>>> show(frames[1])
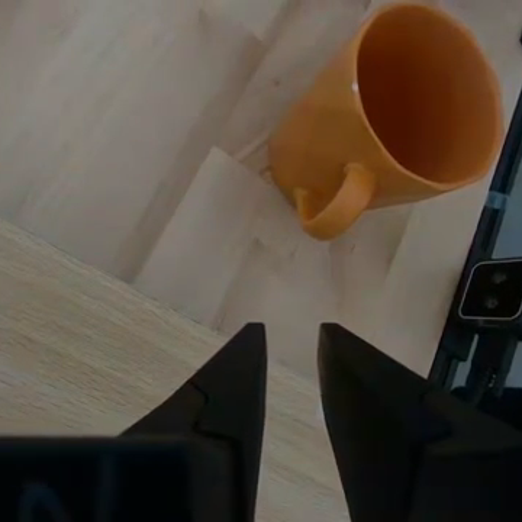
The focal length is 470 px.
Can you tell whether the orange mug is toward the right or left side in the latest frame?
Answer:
right
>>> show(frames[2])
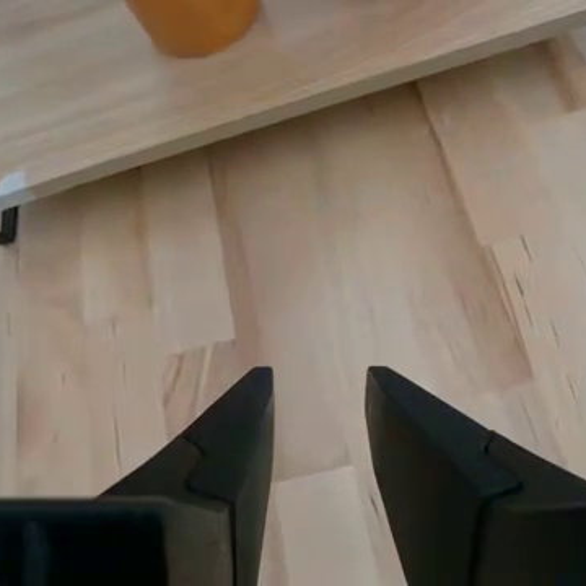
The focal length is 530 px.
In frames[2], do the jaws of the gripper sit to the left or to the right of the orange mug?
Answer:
right
